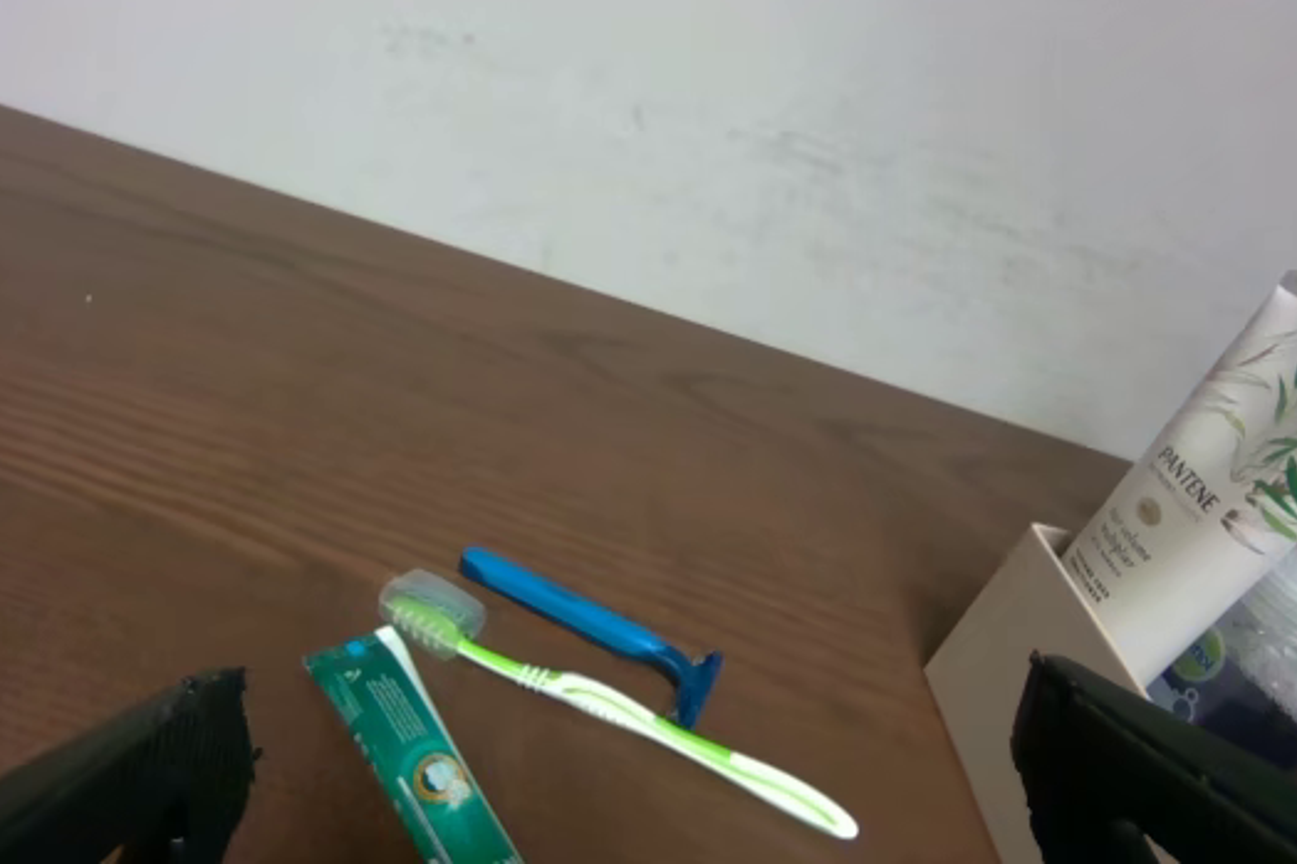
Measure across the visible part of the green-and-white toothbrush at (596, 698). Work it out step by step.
Physical size ≈ 18.2 cm
Edges: (383, 601), (845, 812)
Size in pixels = √((845 − 383)² + (812 − 601)²) = 508 px
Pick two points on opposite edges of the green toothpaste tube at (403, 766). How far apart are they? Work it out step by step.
Physical size ≈ 2.3 cm
Edges: (379, 781), (448, 739)
Size in pixels = √((448 − 379)² + (781 − 739)²) = 81 px
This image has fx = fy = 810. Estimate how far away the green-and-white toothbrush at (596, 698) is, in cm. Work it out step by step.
Depth = focal length × physical size ÷ size in pixels = 810 × 18.2 ÷ 508 = 29.0 cm
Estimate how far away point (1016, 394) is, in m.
0.63
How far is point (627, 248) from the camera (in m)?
0.60
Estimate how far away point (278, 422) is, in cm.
38.2
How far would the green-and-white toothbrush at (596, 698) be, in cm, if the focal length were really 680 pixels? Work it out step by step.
Depth = focal length × physical size ÷ size in pixels = 680 × 18.2 ÷ 508 = 24.4 cm
